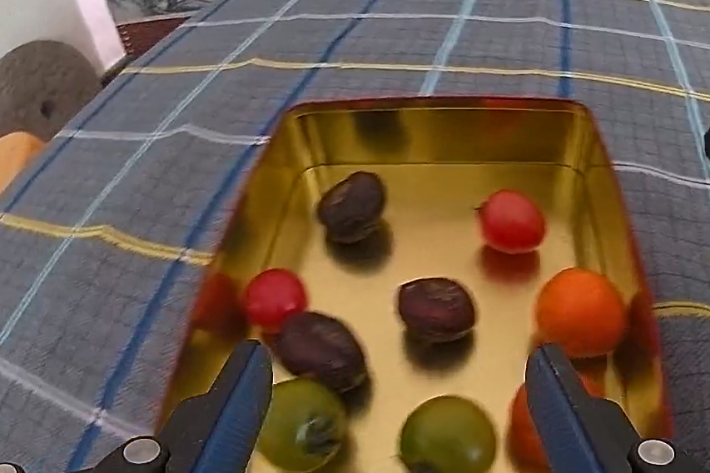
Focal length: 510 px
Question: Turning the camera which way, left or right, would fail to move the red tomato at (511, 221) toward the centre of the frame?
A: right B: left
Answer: B

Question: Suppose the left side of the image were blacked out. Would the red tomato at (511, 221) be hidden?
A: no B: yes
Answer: A

